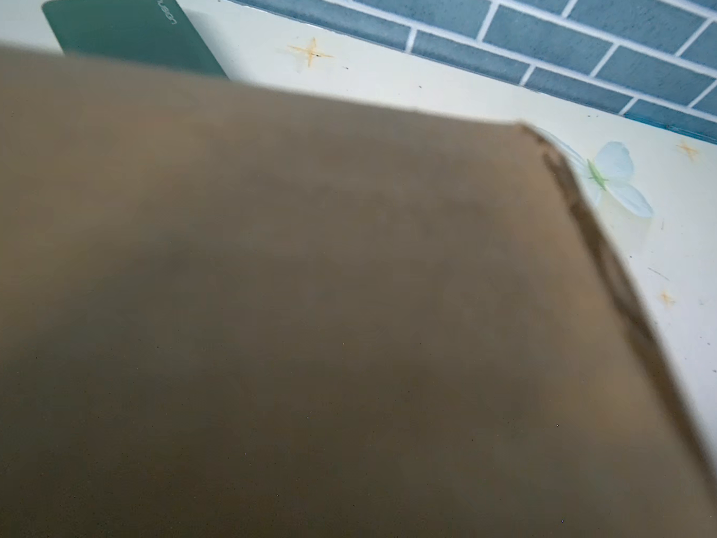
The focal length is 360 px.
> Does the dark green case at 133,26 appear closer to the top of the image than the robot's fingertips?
Yes.
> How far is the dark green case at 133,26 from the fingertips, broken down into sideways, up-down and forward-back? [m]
0.157 m left, 0.095 m up, 0.183 m forward.
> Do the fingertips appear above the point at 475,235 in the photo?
No.
